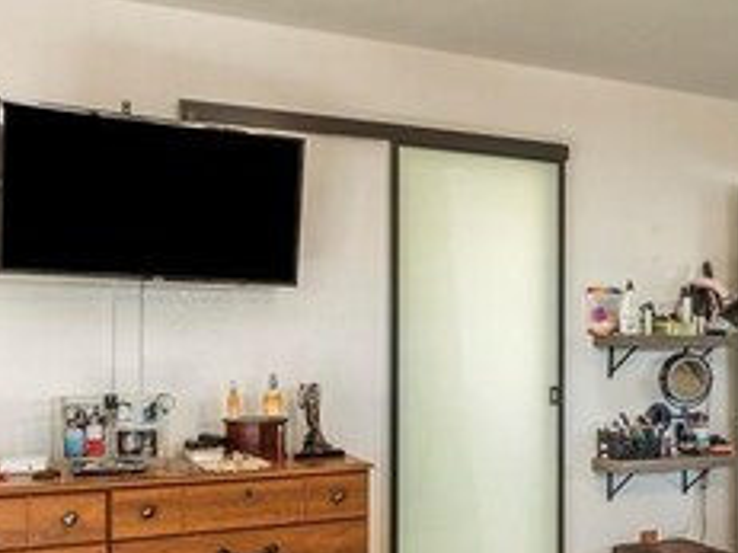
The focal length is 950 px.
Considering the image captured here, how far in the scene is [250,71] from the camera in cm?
378

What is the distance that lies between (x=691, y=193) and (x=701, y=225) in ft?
0.52

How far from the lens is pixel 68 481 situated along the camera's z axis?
2995mm

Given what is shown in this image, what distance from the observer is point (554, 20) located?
3484 millimetres

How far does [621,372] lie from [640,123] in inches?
45.1

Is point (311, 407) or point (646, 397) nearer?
point (311, 407)

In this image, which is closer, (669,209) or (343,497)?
(343,497)

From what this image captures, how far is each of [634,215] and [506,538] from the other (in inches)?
61.0

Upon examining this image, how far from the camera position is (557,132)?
13.5 feet

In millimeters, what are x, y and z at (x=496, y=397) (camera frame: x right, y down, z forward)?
(546, 509, 3933)

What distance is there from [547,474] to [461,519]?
433 millimetres

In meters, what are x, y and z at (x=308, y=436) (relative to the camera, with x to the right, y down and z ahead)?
(-0.19, 0.57, 3.45)

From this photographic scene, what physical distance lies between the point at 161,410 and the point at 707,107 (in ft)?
9.10

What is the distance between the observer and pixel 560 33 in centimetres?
362

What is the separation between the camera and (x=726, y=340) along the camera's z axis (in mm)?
4142

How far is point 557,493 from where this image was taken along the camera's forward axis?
399 cm

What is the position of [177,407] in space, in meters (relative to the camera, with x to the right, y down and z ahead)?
(-0.64, 0.47, 3.57)

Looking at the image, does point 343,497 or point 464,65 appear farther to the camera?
point 464,65

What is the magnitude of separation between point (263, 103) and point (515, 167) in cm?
104

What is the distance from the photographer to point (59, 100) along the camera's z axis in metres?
3.58

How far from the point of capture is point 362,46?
3.88 m
